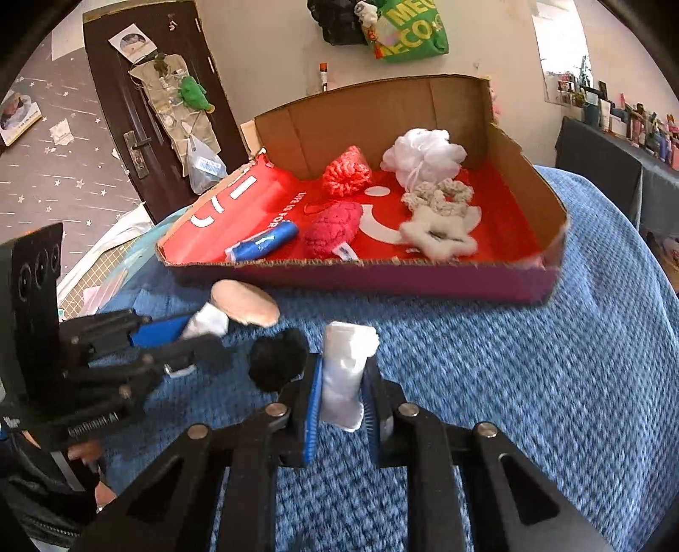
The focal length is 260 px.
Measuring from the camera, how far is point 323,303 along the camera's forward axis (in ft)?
0.635

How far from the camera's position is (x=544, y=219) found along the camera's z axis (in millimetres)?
123

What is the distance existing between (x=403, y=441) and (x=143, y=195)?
4.468ft

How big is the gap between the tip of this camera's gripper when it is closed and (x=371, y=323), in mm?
50

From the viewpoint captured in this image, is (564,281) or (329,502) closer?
(329,502)

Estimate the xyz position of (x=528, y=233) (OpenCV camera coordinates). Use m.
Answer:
(0.141, -0.046, 0.153)

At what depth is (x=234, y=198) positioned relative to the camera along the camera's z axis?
335 mm

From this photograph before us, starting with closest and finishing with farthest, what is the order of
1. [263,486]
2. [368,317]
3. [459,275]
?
[263,486], [459,275], [368,317]

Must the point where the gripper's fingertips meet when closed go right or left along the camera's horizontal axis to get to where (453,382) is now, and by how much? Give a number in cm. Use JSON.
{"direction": "right", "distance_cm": 6.0}

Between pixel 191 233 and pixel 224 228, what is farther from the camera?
pixel 224 228

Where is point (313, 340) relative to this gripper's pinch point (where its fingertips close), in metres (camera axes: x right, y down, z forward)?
(-0.019, -0.006, 0.044)

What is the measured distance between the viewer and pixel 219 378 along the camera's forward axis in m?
0.167

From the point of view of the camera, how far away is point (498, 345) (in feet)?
0.435

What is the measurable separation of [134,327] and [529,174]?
304mm

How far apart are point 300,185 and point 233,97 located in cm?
143.6

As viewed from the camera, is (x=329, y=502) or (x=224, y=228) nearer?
(x=329, y=502)

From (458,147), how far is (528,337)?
0.732 feet

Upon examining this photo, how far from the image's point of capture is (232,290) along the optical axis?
178 mm

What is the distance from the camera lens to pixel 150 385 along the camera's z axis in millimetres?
104

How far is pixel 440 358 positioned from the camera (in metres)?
0.140

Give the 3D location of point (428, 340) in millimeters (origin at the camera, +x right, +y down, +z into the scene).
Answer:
(54, 28, 150)

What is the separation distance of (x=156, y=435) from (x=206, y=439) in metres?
0.137

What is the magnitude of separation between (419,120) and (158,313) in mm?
408

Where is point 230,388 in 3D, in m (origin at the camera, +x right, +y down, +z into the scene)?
(-0.076, 0.064, 0.160)

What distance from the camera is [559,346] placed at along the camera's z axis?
0.378 feet

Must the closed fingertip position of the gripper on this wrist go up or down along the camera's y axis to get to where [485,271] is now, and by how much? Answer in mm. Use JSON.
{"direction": "up", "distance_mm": 49}

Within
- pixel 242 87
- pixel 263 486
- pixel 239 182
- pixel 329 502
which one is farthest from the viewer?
pixel 242 87
